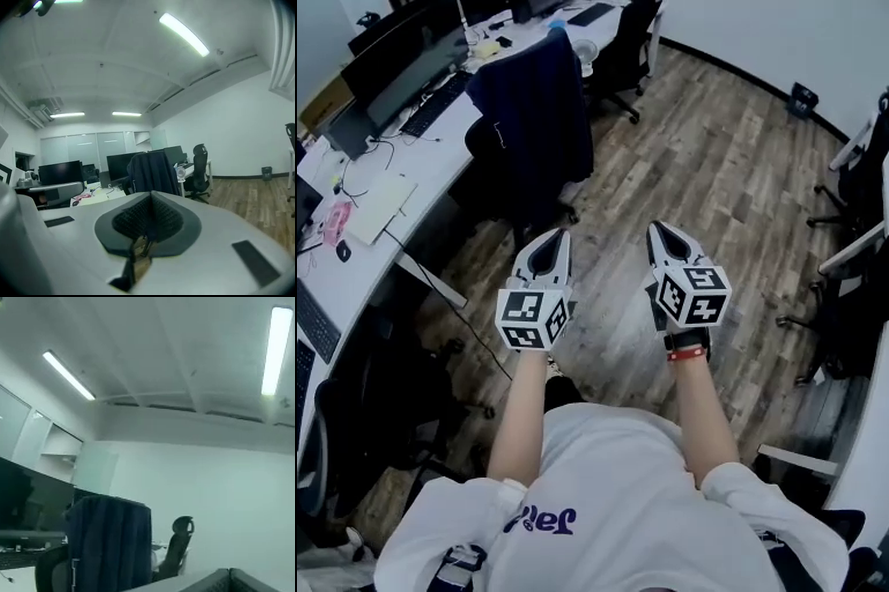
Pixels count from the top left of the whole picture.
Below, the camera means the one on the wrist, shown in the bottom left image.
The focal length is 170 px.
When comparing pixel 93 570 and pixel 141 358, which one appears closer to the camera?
pixel 93 570

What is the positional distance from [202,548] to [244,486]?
143.3 cm

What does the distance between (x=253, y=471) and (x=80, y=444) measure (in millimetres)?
4221

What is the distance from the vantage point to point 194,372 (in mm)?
3194

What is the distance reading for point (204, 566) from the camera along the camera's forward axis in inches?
100.02

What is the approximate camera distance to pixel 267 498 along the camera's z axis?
253.8cm

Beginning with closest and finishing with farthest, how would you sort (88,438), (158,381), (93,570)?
(93,570), (158,381), (88,438)

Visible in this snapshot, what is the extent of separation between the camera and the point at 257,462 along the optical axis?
2949mm

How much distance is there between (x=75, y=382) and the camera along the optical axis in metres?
3.541

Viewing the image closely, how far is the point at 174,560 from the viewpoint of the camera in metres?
1.378

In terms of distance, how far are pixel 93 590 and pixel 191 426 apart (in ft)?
12.675

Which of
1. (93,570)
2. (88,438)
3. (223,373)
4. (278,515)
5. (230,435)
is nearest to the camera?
(93,570)

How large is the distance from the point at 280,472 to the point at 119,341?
3924 millimetres

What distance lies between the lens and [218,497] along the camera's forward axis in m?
2.995

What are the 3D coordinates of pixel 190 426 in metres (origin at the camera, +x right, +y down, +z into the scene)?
(0.950, -0.426, 4.034)

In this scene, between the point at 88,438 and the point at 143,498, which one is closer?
the point at 143,498

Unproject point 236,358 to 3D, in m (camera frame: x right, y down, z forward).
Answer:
(1.281, -1.448, 2.526)

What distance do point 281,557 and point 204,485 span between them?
2.016 meters

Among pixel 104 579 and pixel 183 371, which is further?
pixel 183 371

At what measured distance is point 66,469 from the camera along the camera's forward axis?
4475 millimetres

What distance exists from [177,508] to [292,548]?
2.296 metres

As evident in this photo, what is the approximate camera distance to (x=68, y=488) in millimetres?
1279

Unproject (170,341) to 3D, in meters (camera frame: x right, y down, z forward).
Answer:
(0.239, -1.618, 2.732)
